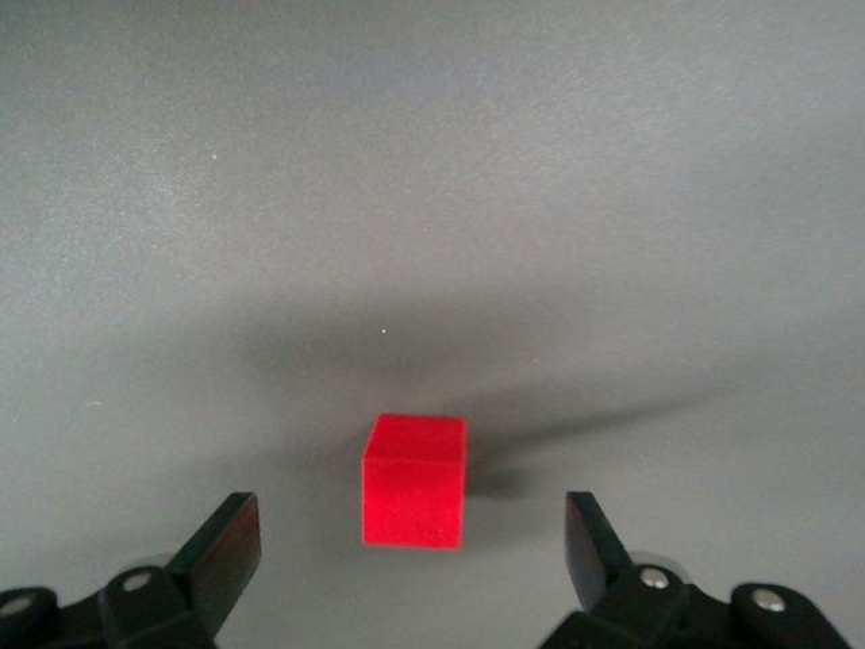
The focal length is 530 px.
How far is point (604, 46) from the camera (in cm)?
17.1
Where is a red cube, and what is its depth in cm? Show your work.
Pixel: (414, 482)
Edge pixels: (409, 548), (416, 417)
Apparent size = √((416 − 409)² + (548 − 417)²) = 131 px
Physical size ≈ 4.6 cm
Depth = focal length × physical size ÷ apparent size = 530 × 4.6 ÷ 131 = 18.6 cm
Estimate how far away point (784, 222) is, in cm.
18.2
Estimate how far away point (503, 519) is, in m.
0.215
